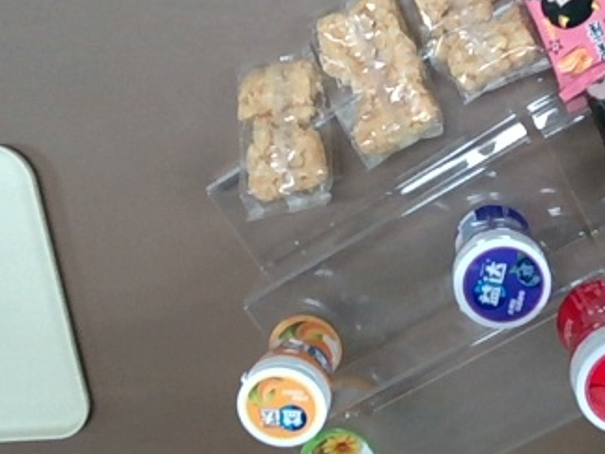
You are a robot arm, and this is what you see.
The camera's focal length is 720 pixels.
[request] Along the viewing direction, how far away is the spot at (x=34, y=415)? Spell it out.
[reply] sixty-nine centimetres
[request] So which is further, the spot at (x=460, y=370) or the spot at (x=98, y=439)?
[reply] the spot at (x=98, y=439)
[request] Estimate the camera's range to the spot at (x=273, y=4). Spell it out.
[reply] fifty-five centimetres
[request] Where along the depth axis is the spot at (x=234, y=329), counting from the camera? Spell it out.
[reply] sixty-three centimetres
[request] How far from the camera would you say the spot at (x=200, y=368) is? Spell it out.
[reply] sixty-four centimetres
[request] How far away does the spot at (x=579, y=15) sit from the point where this was shot? Spell it out.
[reply] forty-four centimetres
